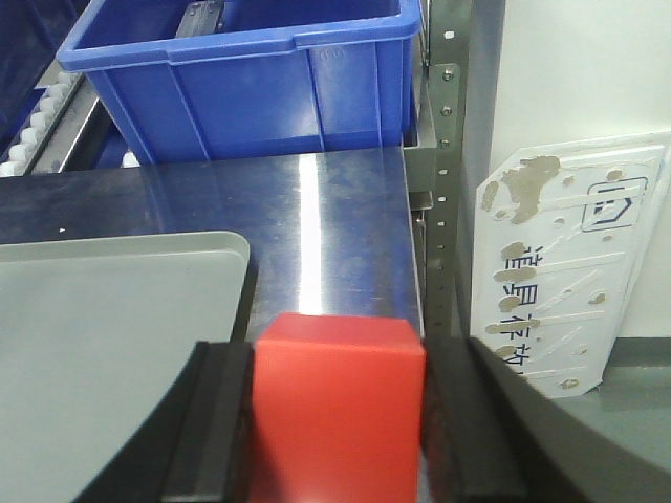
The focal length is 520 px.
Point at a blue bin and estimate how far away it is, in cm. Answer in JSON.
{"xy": [299, 75], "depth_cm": 51.0}
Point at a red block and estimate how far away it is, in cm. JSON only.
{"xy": [339, 379], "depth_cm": 10.0}
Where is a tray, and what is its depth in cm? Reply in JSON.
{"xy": [103, 316], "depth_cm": 42.6}
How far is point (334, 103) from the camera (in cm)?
53.6
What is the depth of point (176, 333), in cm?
40.2
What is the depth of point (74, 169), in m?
0.655
